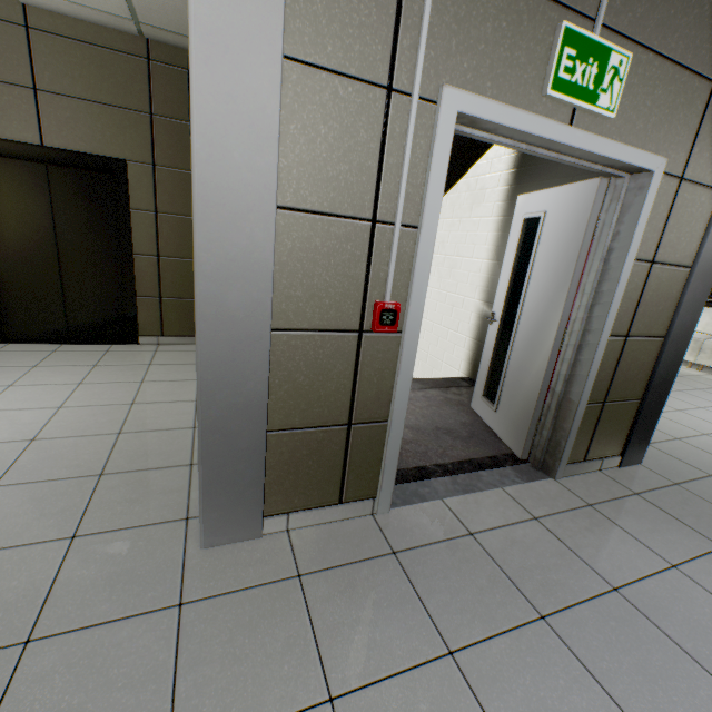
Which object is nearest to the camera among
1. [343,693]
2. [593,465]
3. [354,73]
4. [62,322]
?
[343,693]

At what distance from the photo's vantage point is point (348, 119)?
1408 millimetres

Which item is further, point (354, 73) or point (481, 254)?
point (481, 254)

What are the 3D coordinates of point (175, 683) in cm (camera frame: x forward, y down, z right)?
(123, 113, -62)

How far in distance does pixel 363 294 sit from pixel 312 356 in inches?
14.9

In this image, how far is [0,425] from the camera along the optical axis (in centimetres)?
254

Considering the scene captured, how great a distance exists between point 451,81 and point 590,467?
111 inches

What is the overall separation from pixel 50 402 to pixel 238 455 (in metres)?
2.34

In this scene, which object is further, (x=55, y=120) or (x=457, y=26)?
(x=55, y=120)

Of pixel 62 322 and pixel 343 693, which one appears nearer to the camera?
pixel 343 693

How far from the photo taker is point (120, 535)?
5.81 feet

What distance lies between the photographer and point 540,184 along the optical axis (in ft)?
12.1

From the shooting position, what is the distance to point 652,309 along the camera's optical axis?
2482 mm

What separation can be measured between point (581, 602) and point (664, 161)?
7.96ft

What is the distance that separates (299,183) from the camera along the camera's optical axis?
142 centimetres

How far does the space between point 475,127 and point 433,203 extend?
0.45 meters

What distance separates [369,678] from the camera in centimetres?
131

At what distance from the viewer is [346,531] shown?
1.96 metres

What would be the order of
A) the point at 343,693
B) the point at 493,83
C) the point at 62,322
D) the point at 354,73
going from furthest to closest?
the point at 62,322
the point at 493,83
the point at 354,73
the point at 343,693

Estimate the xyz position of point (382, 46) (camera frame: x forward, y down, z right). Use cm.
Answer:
(137, -119, 10)

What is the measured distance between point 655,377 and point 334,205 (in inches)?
110

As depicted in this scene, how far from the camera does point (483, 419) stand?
11.5 feet

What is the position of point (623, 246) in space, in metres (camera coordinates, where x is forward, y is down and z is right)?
(2.20, -0.68, 1.65)
